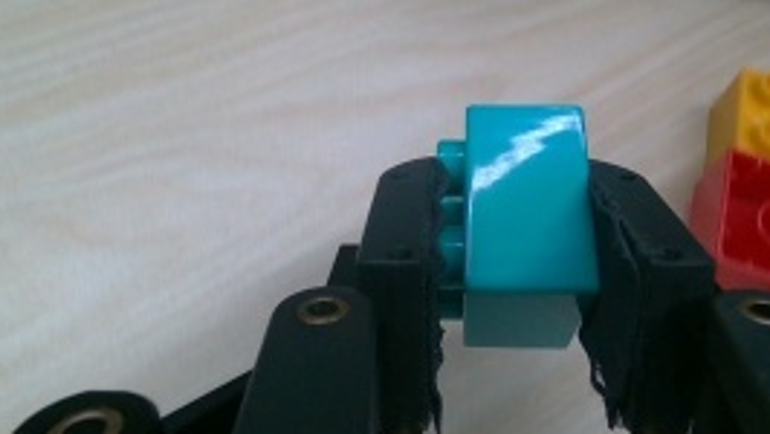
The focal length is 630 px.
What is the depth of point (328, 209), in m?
0.156
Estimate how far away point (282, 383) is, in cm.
6.0
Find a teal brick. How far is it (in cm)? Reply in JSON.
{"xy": [525, 218], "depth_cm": 9.5}
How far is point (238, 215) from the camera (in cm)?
15.3
